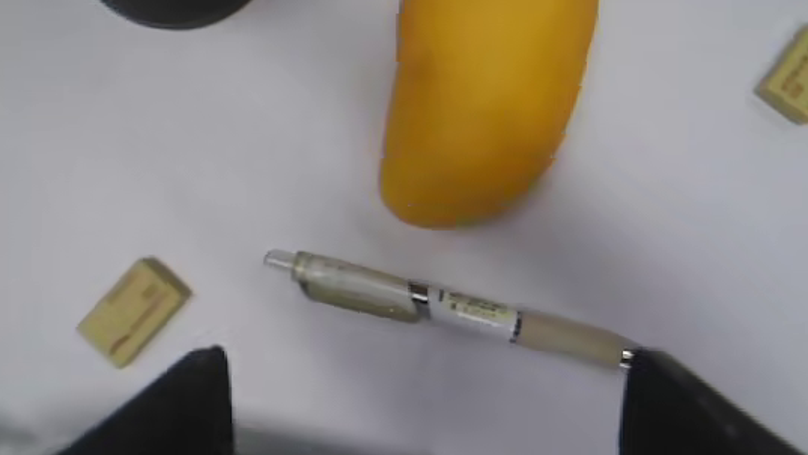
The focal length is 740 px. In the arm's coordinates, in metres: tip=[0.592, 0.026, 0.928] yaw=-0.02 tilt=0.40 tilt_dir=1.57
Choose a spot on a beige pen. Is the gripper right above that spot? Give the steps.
Beige pen: pixel (446, 306)
Spot straight below the gripper: (417, 306)
Offset right in the picture ≈ 0.010 m
Offset up in the picture ≈ 0.000 m
Picture right, in the arm's axes = (cos(yaw), sin(yaw)) = (cos(-0.02), sin(-0.02)) = (1.000, -0.020)
Picture up, in the arm's axes = (-sin(yaw), cos(yaw)) = (0.020, 1.000)
Move = offset right × picture right + offset up × picture up = 0.010 × (1.000, -0.020) + 0.000 × (0.020, 1.000) = (0.010, 0.000) m
Target = tip + move = (0.592, 0.026) + (0.010, 0.000) = (0.602, 0.026) m
Distance to move = √(0.010² + 0.000²) = 0.010 m
Lined up (within 0.02 m)? 0.010 < 0.02, so yes
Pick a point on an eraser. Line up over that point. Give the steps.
Eraser: pixel (134, 309)
Spot straight below the gripper: (417, 306)
Offset right in the picture ≈ -0.096 m
Offset up in the picture ≈ -0.002 m
Picture right, in the arm's axes = (cos(yaw), sin(yaw)) = (cos(-0.02), sin(-0.02)) = (1.000, -0.020)
Picture up, in the arm's axes = (-sin(yaw), cos(yaw)) = (0.020, 1.000)
Move = offset right × picture right + offset up × picture up = -0.096 × (1.000, -0.020) + (-0.002) × (0.020, 1.000) = (-0.096, 0.000) m
Target = tip + move = (0.592, 0.026) + (-0.096, 0.000) = (0.496, 0.026) m
Distance to move = √((-0.096)² + 0.000²) = 0.096 m
Lined up before moving (within 0.02 m)? 0.096 ≥ 0.02, so no
